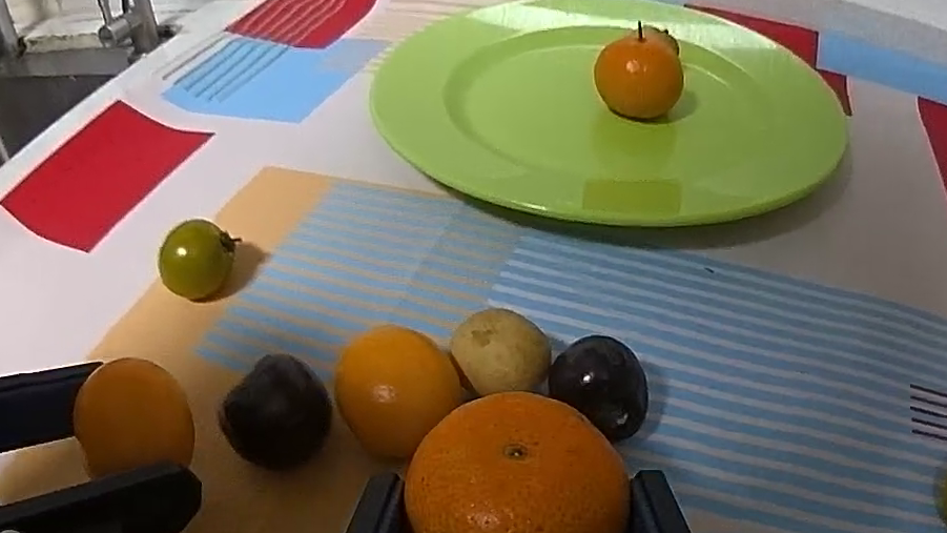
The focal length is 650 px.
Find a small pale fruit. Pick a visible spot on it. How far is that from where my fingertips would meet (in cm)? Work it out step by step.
Where the fingertips would meet: at (521, 493), depth ≈ 12.9 cm
Small pale fruit: at (497, 347), depth ≈ 16.6 cm
Ahead = object depth - fingertip depth = 16.6 - 12.9 = 3.7 cm
Right of the fingertips ≈ -0.6 cm
Down from the fingertips ≈ -2.8 cm
Straight-line distance = √(ahead² + right² + down²) = √(3.7² + (-0.6)² + (-2.8)²) = 4.7 cm
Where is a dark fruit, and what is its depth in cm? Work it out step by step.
Position in the image: (597, 376)
Edges: (564, 352), (646, 414)
Size in pixels = √((646 - 564)² + (414 - 352)²) = 103 px
Physical size ≈ 2.7 cm
Depth = focal length · physical size / size in pixels = 650 · 2.7 / 103 = 17.0 cm
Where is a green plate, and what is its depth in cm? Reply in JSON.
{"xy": [492, 101], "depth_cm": 29.5}
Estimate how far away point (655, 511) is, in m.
0.099
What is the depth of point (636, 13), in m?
0.344
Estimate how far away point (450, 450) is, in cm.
10.9
